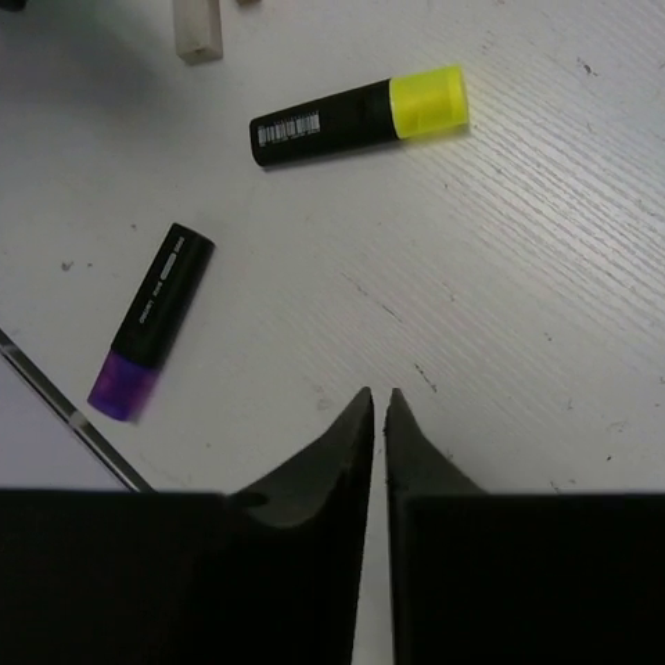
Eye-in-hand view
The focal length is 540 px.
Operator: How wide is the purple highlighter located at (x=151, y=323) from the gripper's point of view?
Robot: around 0.03 m
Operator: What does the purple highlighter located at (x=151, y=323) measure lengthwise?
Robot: around 0.10 m
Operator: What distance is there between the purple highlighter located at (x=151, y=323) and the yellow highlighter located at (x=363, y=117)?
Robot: around 0.15 m
